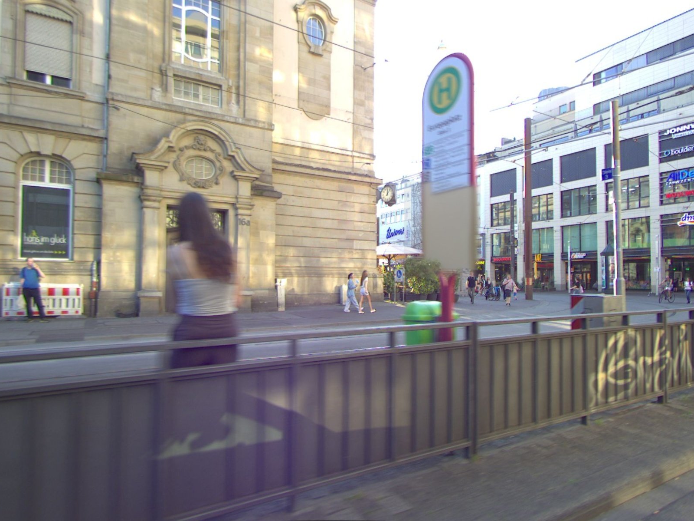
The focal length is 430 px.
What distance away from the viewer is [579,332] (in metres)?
4.52

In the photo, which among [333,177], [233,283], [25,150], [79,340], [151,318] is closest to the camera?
[233,283]

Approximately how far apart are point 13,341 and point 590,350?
10.7m

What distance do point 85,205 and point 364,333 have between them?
11234mm

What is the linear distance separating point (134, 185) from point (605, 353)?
610 inches

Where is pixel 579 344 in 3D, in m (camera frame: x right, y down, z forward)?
(2.33, 0.81, 4.32)

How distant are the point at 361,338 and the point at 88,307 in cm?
1029

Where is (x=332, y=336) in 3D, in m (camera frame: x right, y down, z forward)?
(-0.37, 1.79, 10.47)

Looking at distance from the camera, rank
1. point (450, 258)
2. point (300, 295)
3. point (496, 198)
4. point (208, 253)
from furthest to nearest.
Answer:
point (496, 198), point (300, 295), point (450, 258), point (208, 253)

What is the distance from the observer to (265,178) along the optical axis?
1802 cm

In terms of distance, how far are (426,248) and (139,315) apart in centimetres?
1391

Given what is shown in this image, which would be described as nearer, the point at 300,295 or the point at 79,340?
the point at 79,340

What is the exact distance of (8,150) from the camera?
13931 mm

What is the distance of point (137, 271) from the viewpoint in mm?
15246

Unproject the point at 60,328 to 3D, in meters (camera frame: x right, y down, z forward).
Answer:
(-7.39, 1.67, 10.82)

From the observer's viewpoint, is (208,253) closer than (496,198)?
Yes

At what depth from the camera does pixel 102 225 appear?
14.7 meters

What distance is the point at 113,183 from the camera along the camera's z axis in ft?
49.0

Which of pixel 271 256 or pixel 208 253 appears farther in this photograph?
pixel 271 256

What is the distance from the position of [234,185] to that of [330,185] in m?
5.86

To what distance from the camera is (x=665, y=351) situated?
4.70 meters

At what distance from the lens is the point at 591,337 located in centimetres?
398

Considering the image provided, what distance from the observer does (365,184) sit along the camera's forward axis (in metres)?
22.5
